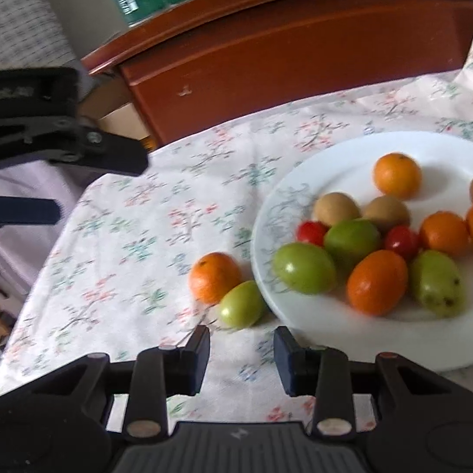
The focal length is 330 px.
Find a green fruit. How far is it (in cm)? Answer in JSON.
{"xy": [304, 268], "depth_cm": 16.1}
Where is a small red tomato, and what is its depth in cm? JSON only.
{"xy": [311, 233], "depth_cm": 19.1}
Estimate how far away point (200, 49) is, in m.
0.297
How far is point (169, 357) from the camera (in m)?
0.095
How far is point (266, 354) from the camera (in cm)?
17.3
